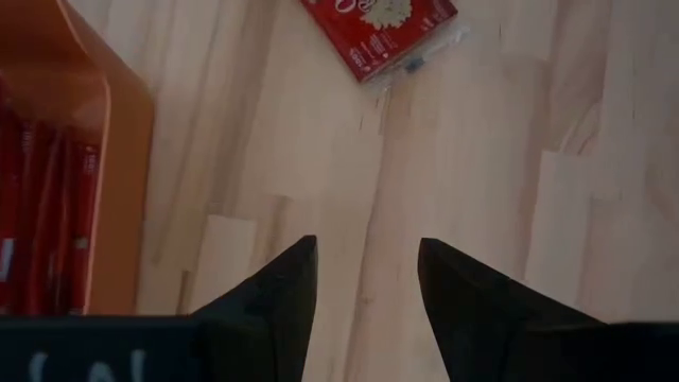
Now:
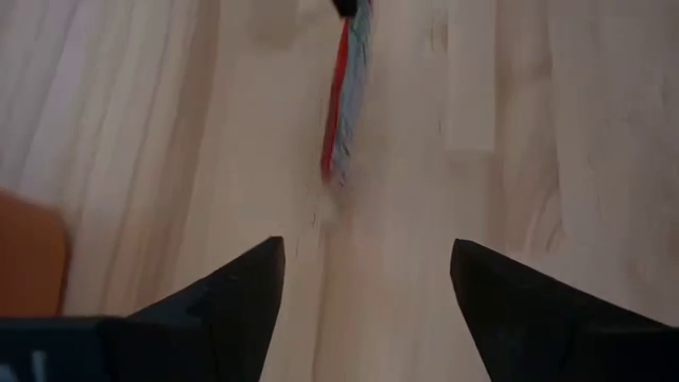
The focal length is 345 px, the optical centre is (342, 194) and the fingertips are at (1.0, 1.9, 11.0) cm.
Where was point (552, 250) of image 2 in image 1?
[583, 154]
